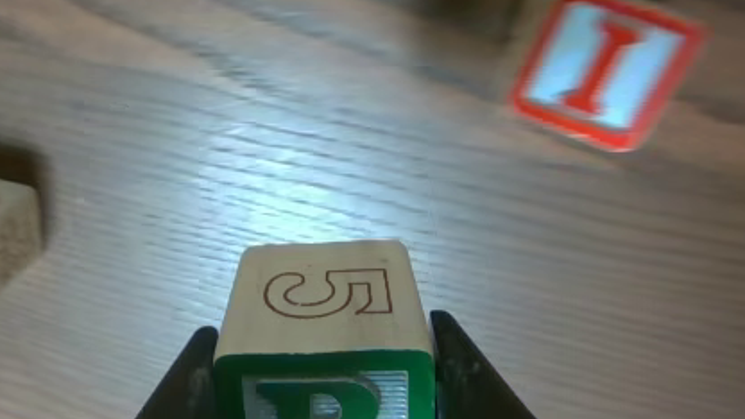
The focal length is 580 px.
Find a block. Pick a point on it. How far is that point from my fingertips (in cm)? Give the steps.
Where the fingertips would meet: at (306, 370), depth ≈ 9.5 cm
Block: at (323, 357), depth ≈ 7.7 cm
Ahead = object depth − fingertip depth = 7.7 − 9.5 = -1.8 cm
Right of the fingertips ≈ 0.2 cm
Down from the fingertips ≈ -0.8 cm
Total distance = √(ahead² + right² + down²) = √((-1.8)² + 0.2² + (-0.8)²) = 2.0 cm
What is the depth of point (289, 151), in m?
0.176
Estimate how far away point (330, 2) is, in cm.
15.6
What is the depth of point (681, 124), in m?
0.148
